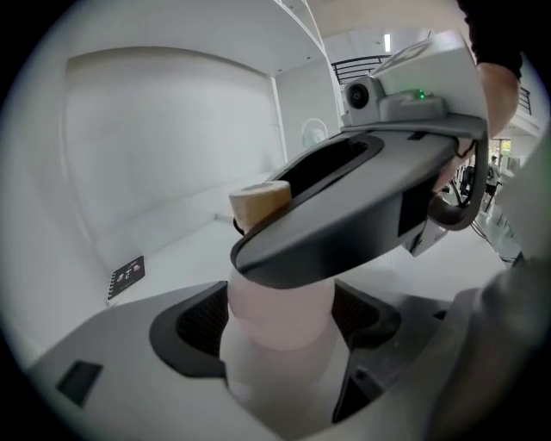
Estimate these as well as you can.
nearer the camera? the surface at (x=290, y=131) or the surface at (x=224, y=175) The surface at (x=224, y=175).
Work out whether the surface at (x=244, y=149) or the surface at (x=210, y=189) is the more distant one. The surface at (x=244, y=149).
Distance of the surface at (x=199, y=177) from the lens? 12.7 inches.
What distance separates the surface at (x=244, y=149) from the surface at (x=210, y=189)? 7.9 inches.
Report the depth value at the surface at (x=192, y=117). 10.3 inches.
